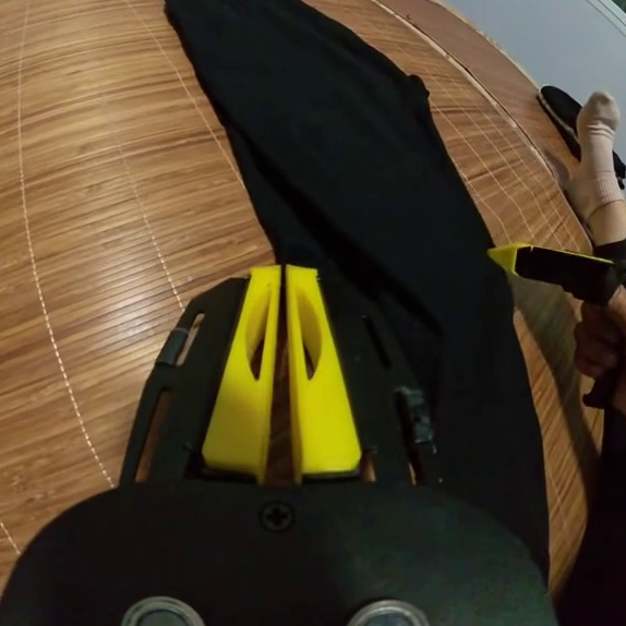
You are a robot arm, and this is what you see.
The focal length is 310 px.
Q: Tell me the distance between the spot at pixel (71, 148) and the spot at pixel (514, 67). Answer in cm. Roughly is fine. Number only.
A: 158
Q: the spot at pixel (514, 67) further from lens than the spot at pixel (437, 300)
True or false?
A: True
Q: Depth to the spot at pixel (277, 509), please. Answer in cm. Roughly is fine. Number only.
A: 5
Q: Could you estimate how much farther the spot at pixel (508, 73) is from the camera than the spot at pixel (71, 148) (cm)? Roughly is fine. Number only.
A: 59
